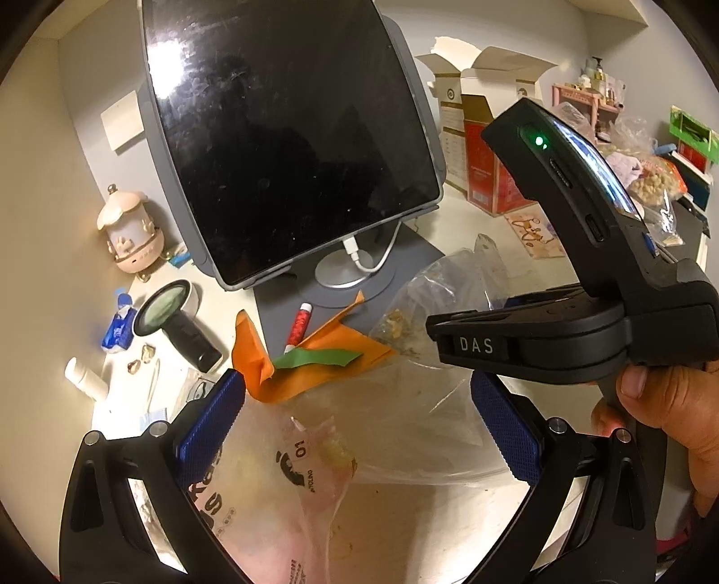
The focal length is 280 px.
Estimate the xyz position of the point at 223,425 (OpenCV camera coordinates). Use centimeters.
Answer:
(-4.8, 4.8, 8.3)

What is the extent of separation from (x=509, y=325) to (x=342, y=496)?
0.473 ft

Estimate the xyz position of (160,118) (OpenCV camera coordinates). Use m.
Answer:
(-0.146, -0.128, 0.135)

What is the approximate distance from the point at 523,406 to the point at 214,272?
214mm

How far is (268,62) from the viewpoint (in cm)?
15.0

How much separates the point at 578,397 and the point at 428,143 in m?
0.252

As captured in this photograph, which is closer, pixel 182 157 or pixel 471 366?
pixel 471 366

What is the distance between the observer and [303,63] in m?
0.160

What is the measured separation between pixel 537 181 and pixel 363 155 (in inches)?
6.26

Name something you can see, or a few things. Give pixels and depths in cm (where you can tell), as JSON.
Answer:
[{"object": "pink lantern ornament", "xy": [130, 234], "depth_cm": 34.0}, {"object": "small white tube", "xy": [86, 380]}, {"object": "pale wall", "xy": [86, 77]}, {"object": "dark-screened tablet", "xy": [288, 135], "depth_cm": 17.9}, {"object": "magnifying glass", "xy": [173, 315]}]

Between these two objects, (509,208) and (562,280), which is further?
(509,208)

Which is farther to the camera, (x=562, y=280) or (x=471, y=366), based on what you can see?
(x=562, y=280)

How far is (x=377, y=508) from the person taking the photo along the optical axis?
133 millimetres

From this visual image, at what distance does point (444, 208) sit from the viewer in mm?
368

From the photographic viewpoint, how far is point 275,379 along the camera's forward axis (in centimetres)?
20.2

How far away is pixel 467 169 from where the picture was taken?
34.2 centimetres

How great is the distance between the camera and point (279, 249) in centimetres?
20.7

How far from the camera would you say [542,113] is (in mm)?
66
